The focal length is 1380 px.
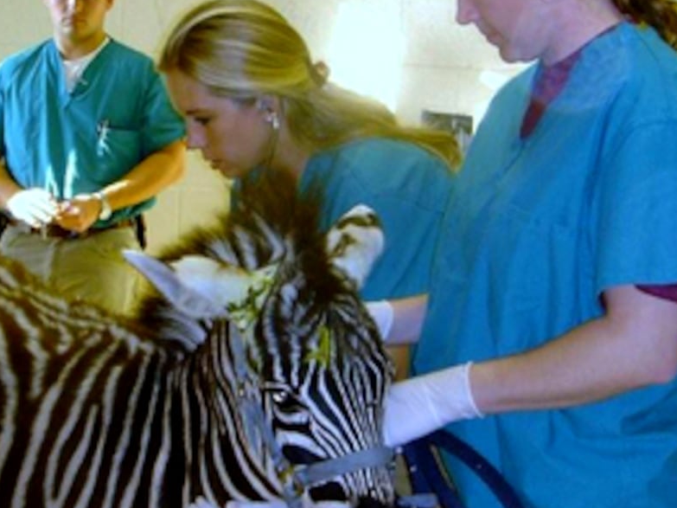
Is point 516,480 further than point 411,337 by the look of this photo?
No

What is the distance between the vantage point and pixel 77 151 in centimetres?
450

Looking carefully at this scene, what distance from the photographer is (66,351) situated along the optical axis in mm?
2569

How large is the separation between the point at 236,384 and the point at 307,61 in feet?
2.49

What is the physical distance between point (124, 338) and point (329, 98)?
0.59 meters

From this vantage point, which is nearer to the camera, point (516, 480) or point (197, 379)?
point (516, 480)

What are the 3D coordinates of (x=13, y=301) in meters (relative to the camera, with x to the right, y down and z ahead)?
(-0.64, 0.09, 2.72)

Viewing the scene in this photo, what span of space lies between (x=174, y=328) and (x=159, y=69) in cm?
56

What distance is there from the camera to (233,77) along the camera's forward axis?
2567mm

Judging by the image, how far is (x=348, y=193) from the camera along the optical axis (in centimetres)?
247

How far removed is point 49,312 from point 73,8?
204 cm

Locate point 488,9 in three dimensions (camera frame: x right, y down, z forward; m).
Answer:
(0.21, -0.33, 1.91)

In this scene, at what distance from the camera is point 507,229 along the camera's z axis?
73.8 inches

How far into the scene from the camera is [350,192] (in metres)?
2.47

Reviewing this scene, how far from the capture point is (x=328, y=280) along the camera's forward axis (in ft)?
6.78

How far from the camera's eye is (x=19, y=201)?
4361mm

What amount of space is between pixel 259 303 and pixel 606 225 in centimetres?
59

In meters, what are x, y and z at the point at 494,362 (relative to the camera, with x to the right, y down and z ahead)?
(0.20, 0.14, 1.81)

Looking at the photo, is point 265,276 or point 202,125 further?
point 202,125

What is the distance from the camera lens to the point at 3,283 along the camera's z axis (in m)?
2.79

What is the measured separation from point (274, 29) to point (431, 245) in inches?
20.1
